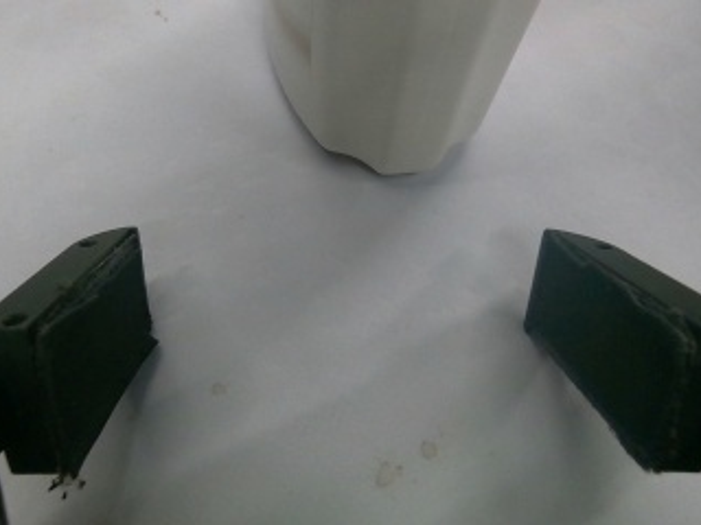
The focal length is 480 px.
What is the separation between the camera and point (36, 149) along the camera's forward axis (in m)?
0.114

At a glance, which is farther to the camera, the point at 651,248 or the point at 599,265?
the point at 651,248

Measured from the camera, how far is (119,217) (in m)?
0.108

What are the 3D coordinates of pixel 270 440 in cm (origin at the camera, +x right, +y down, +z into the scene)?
(-1.6, 3.5, 9.1)

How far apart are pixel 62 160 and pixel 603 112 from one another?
14.5cm

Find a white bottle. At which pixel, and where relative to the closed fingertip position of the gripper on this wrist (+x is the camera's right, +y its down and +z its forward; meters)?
(397,75), offset (0.009, -0.038, -0.020)

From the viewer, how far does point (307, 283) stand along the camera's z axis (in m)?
0.106

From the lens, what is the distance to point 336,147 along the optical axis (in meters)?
0.116

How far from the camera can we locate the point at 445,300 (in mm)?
108

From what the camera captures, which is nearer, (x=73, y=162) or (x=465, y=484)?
(x=465, y=484)

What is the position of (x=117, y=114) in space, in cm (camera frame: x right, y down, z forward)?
(-6.2, -3.9, 12.1)

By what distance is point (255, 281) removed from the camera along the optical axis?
10.5 centimetres

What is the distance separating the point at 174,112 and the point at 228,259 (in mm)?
47

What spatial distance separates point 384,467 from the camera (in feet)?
0.302

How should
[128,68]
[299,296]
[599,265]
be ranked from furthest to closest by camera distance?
[128,68]
[299,296]
[599,265]

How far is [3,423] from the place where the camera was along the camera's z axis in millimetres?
59

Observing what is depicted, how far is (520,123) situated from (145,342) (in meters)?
0.110

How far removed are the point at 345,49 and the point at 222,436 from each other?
0.078m
